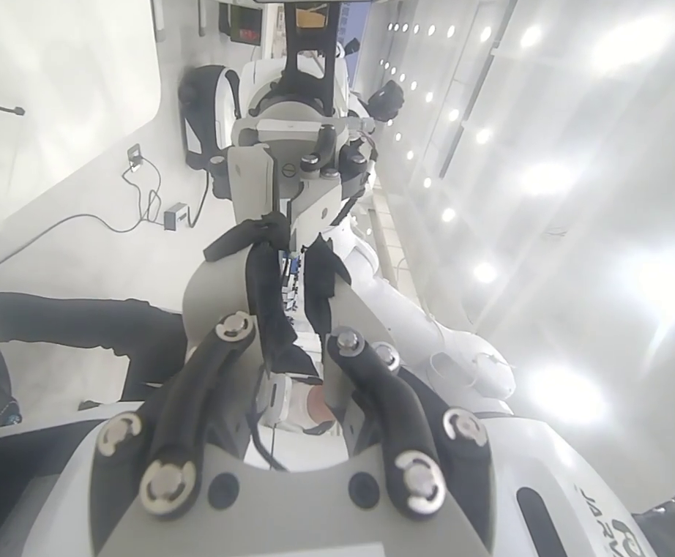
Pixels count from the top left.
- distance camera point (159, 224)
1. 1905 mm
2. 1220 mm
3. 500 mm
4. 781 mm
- 1.
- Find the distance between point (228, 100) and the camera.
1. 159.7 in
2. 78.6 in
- 2.
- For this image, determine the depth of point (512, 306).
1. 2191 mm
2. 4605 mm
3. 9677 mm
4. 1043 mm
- 2.
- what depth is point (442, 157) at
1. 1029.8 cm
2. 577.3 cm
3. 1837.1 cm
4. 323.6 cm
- 2.
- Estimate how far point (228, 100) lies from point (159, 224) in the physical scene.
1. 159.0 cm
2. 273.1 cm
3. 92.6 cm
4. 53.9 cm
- 3.
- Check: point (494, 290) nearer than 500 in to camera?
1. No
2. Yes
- 2.
